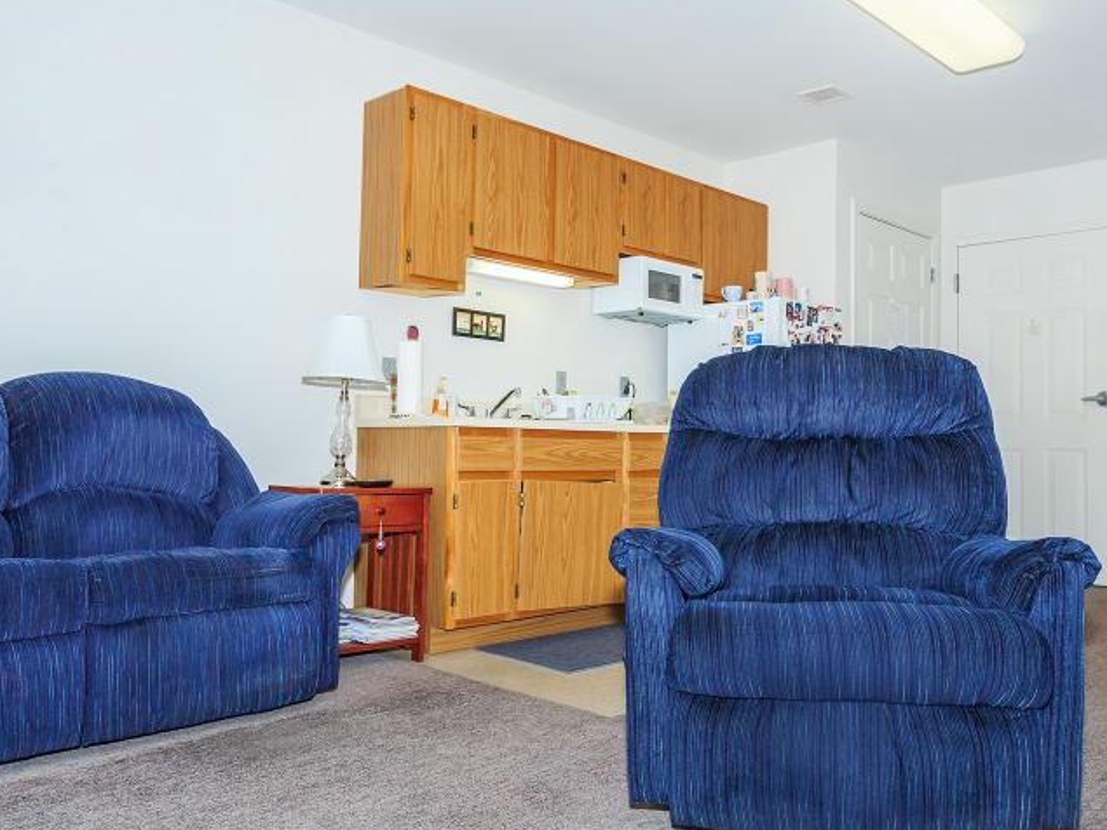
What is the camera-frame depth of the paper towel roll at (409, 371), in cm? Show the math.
Edges: (407, 325), (410, 417)
True span parallel to the image plane ~ 38.4 cm
Span in the image = sqrt((410 - 407)**2 + (417 - 325)**2) = 92 px
Focal length ~ 1030 px
Depth = focal length * true span / span in the image = 1030 * 38.4 / 92 = 429.9 cm
